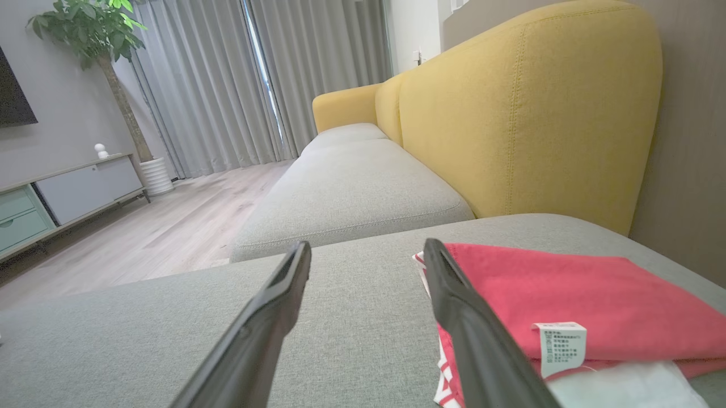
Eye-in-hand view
- So how far away from us is pixel (374, 80) in this picture?
1) 6.36 m
2) 24.06 m
3) 3.27 m
4) 12.37 m
- 3
- So how far away from us is pixel (350, 102) in this picture?
1) 2.56 m
2) 1.17 m
- 1
- So how far away from us is pixel (295, 73) in this picture?
1) 3.20 m
2) 6.51 m
3) 13.23 m
- 1
- So how far away from us is pixel (164, 212) in this picture?
1) 1.41 m
2) 2.24 m
3) 0.88 m
- 2
- So how far away from us is pixel (236, 20) in this picture?
1) 2.97 m
2) 1.37 m
- 1
